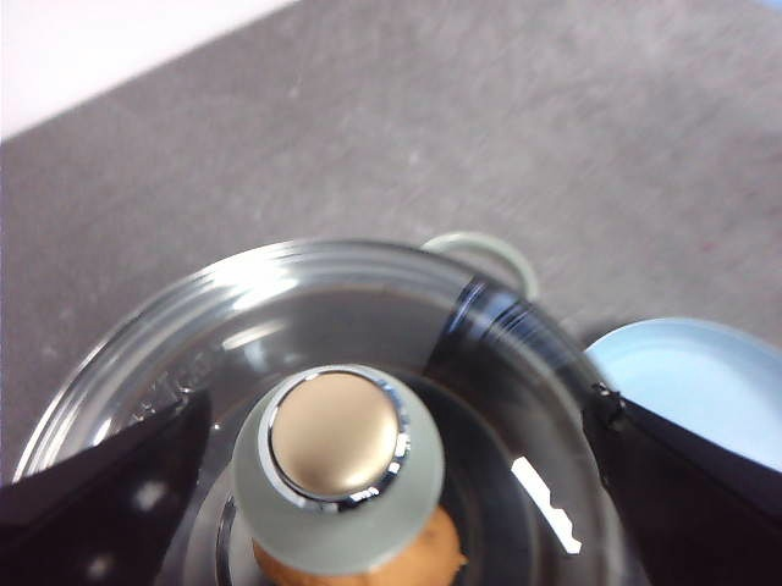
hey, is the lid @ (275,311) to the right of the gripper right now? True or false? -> false
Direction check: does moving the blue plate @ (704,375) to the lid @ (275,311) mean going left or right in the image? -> left
